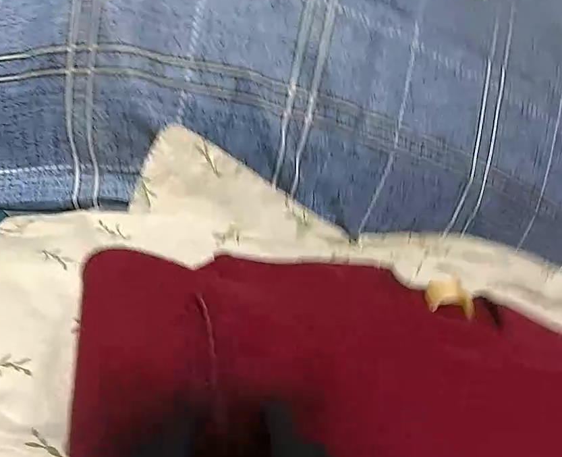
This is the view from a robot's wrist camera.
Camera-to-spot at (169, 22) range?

The spot at (169, 22) sits 23.8 cm from the camera.

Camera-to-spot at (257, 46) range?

The spot at (257, 46) sits 25.2 cm from the camera.

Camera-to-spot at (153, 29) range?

The spot at (153, 29) sits 23.6 cm from the camera.

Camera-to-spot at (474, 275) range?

The spot at (474, 275) sits 30.4 cm from the camera.

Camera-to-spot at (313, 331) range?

The spot at (313, 331) sits 16.2 cm from the camera.

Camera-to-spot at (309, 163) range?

The spot at (309, 163) sits 27.8 cm from the camera.

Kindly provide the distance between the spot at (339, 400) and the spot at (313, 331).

As the crow flies, the spot at (339, 400) to the spot at (313, 331) is 3.2 cm.

